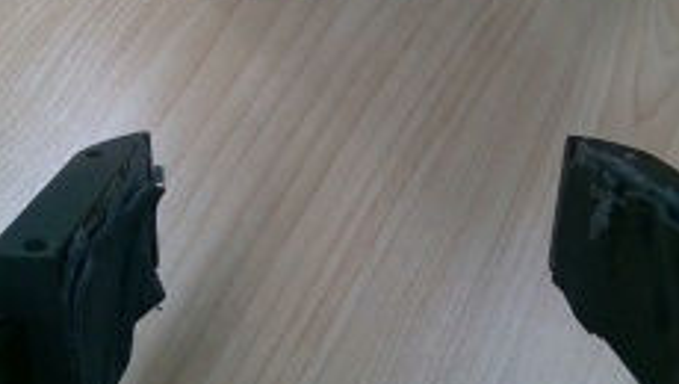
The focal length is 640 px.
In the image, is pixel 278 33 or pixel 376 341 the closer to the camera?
pixel 376 341

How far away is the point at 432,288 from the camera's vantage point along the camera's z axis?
16.7 centimetres

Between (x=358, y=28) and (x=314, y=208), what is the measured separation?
2.32 inches

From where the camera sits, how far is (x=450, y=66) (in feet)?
0.635

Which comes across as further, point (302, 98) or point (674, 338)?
point (302, 98)

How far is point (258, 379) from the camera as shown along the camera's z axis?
0.146 meters

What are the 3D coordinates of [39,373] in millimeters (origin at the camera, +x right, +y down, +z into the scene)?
(-33, 20, 69)

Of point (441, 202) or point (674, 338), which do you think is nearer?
point (674, 338)

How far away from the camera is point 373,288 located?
0.533ft

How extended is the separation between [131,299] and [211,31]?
104 mm

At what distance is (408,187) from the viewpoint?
6.90 inches

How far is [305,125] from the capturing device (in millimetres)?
172

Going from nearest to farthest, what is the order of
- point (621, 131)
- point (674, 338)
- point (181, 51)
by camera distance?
point (674, 338)
point (181, 51)
point (621, 131)

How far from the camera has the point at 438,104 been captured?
0.188 m

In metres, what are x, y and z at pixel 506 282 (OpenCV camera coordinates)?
(0.044, 0.024, 0.174)

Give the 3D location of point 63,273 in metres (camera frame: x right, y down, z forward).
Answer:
(-0.029, 0.009, 0.066)

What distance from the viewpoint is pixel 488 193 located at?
18.2 cm

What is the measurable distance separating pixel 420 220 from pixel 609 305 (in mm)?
83

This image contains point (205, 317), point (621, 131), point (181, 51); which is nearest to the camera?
point (205, 317)

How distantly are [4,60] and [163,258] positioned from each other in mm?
65

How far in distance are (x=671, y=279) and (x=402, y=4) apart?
5.40 inches

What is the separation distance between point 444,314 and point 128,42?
109 millimetres

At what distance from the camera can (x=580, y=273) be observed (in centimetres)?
9.9
